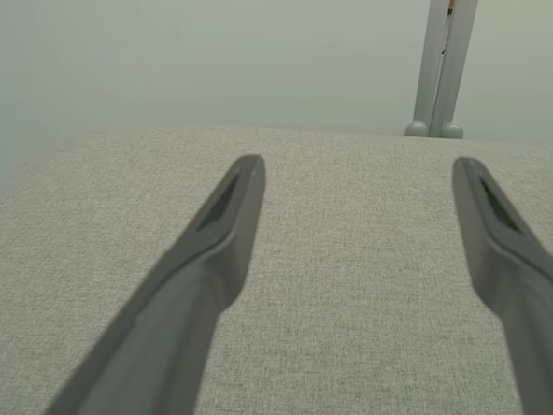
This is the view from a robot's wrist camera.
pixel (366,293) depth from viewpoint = 29.5 cm
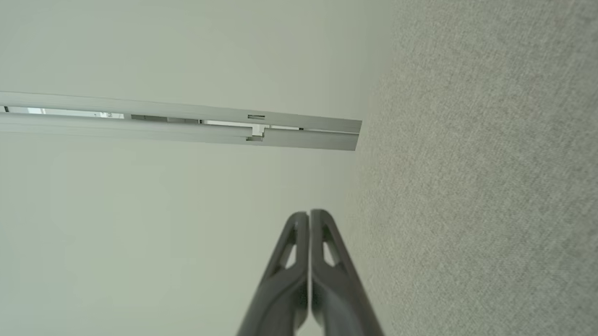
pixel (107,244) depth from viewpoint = 88.3 cm
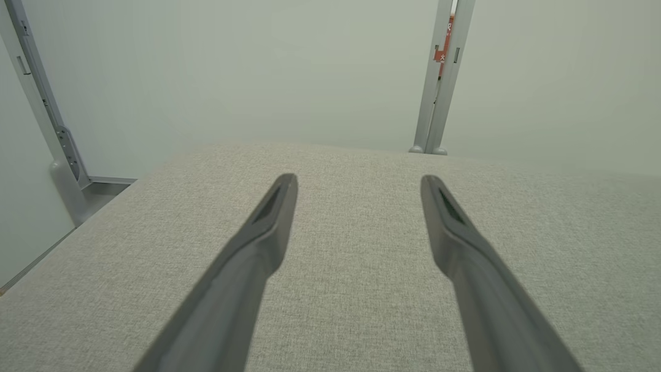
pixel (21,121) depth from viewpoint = 57.3 cm
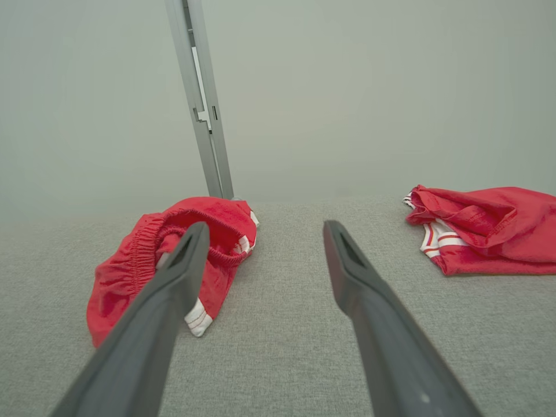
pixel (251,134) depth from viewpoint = 75.3 cm
